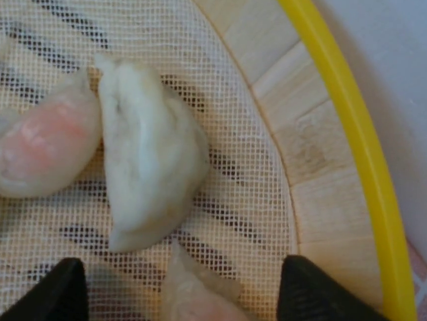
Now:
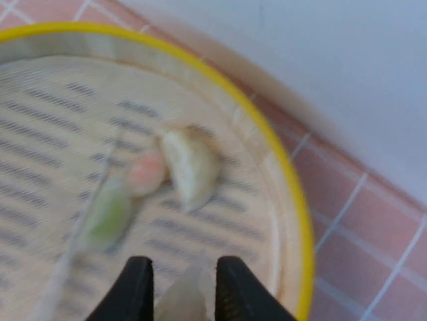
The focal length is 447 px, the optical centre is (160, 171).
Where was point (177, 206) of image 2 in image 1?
[97, 238]
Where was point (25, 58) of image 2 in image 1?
out of view
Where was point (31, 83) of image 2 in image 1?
out of view
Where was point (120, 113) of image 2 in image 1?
[16, 3]
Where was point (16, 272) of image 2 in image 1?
out of view
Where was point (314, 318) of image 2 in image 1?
out of view
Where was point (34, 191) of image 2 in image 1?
out of view
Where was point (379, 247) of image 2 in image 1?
out of view
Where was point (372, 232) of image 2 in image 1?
out of view
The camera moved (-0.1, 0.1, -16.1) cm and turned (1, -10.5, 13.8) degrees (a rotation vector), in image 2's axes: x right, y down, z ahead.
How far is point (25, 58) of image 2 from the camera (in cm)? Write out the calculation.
In image 1: out of view, so can't triangulate
Depth by eye ≈ 30.4 cm
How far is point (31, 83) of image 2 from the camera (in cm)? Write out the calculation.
In image 1: out of view, so can't triangulate
Depth by eye ≈ 30.5 cm
